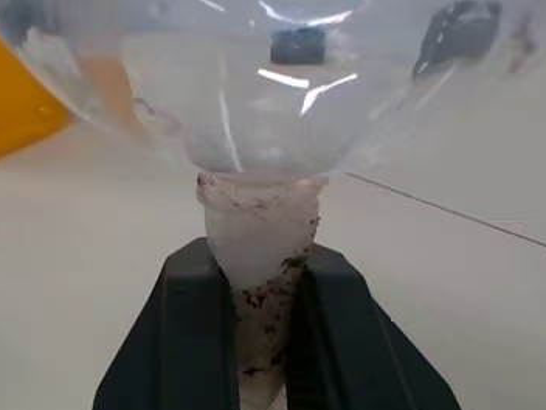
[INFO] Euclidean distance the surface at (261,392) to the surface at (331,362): 0.8 inches
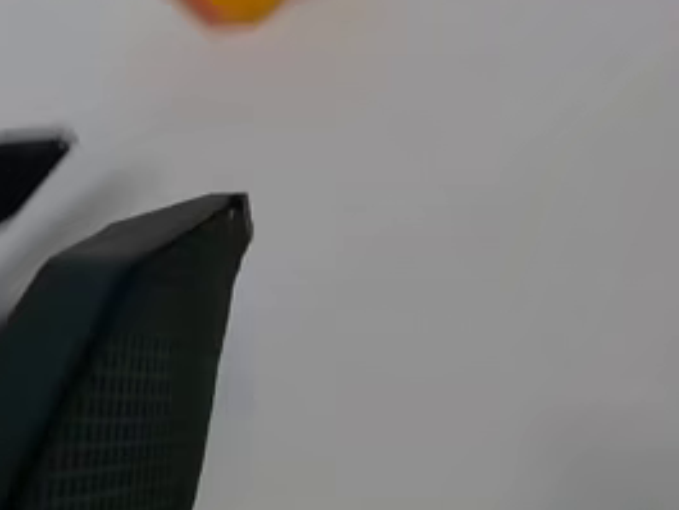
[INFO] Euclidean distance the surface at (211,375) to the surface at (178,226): 0.6 inches
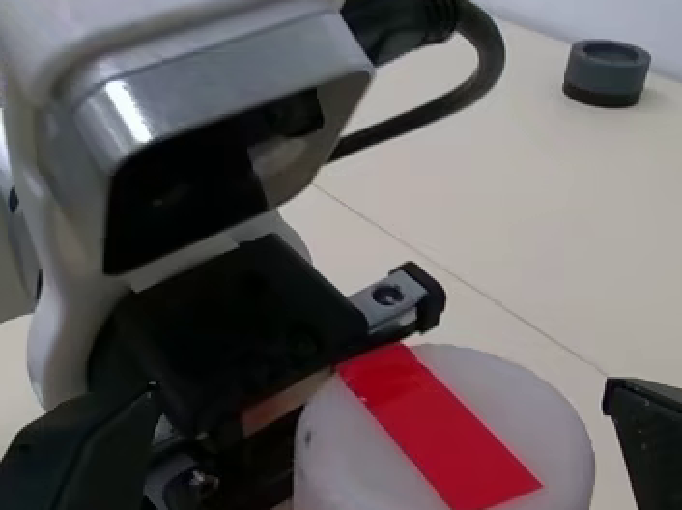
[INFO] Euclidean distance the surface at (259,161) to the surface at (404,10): 1.4 inches
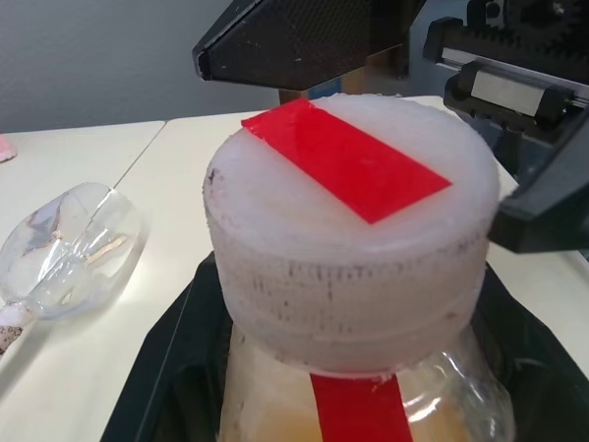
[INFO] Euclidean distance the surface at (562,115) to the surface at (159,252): 11.5 inches
